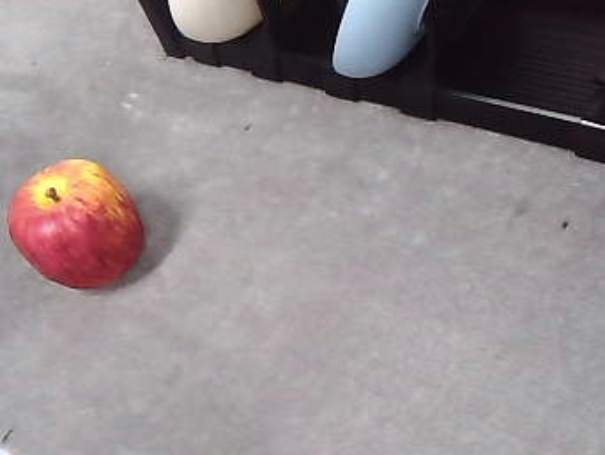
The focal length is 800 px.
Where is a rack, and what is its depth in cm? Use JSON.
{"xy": [547, 57], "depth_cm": 47.2}
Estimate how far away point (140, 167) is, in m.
0.54
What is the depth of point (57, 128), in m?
0.59
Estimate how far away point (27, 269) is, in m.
0.52
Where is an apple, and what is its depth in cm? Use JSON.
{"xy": [75, 225], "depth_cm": 44.7}
